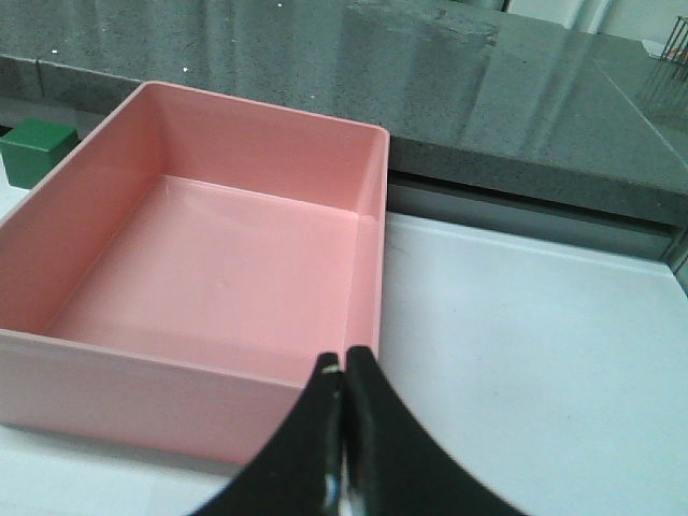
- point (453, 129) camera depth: 571 millimetres.
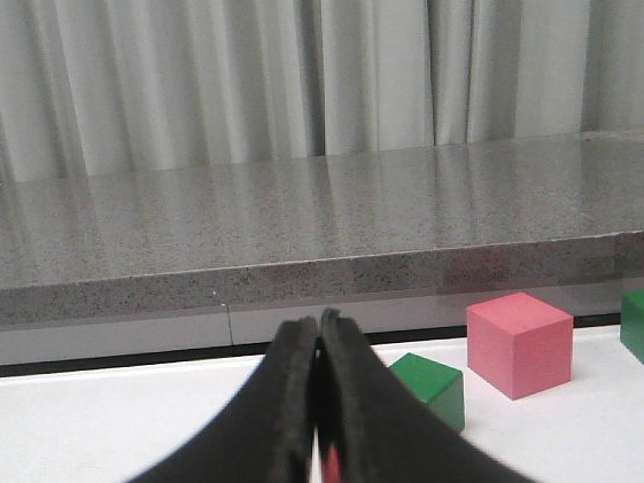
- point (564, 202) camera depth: 640 millimetres.
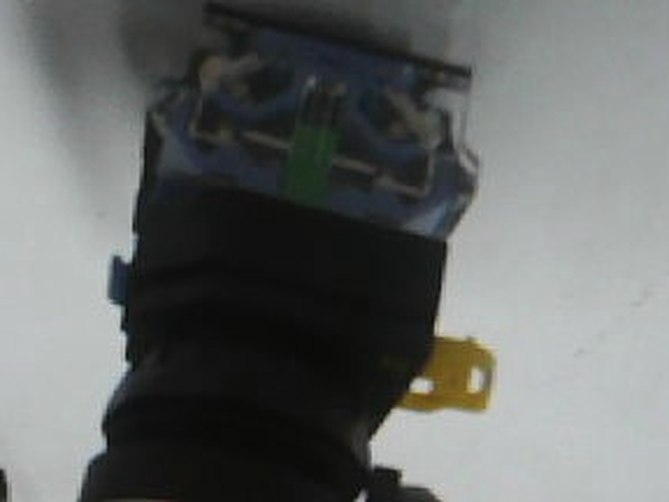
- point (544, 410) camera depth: 183 millimetres.
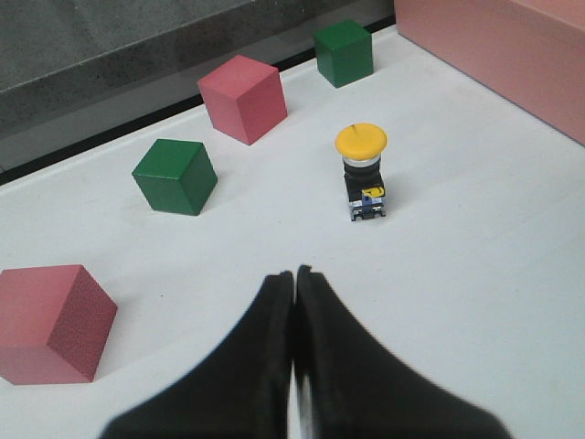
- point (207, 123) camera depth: 507 millimetres.
